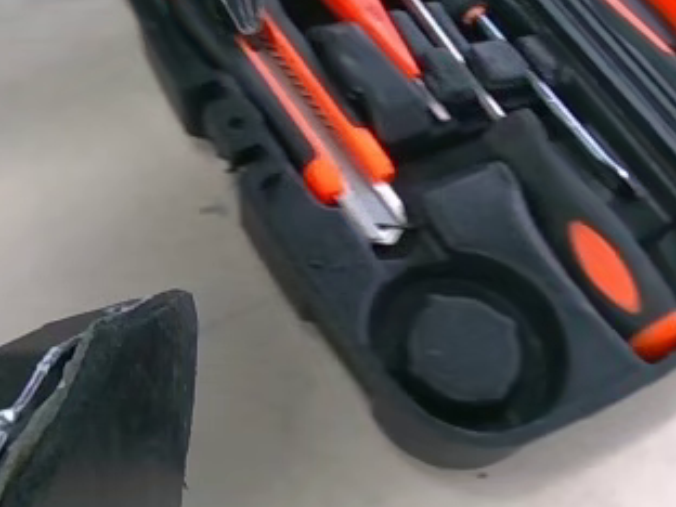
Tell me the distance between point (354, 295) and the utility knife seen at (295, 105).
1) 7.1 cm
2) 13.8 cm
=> 1
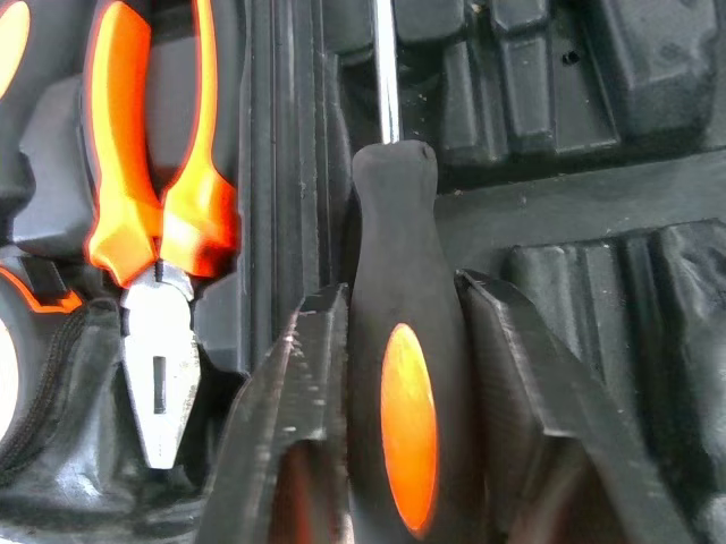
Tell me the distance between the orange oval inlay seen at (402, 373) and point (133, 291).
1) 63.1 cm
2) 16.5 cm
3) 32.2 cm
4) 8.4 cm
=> 4
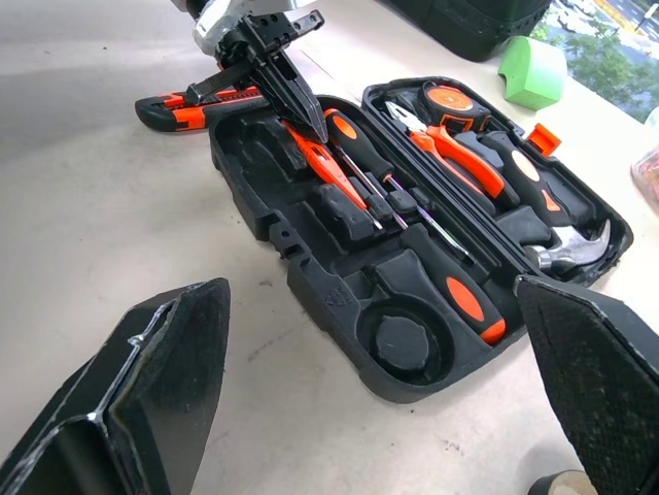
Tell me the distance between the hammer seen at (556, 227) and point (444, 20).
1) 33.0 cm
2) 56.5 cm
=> 1
